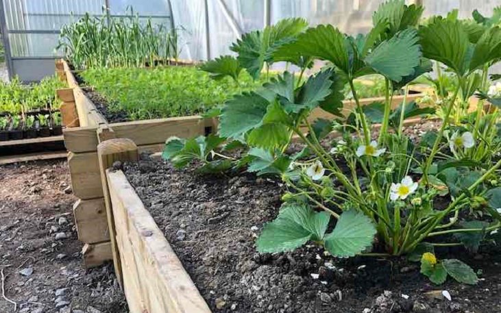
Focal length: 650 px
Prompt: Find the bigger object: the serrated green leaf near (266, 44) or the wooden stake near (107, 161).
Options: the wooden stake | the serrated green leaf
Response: the wooden stake

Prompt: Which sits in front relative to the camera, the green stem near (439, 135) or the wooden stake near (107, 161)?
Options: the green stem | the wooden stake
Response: the green stem

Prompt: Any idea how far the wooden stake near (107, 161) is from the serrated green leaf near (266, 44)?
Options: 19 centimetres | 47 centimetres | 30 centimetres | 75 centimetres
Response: 47 centimetres

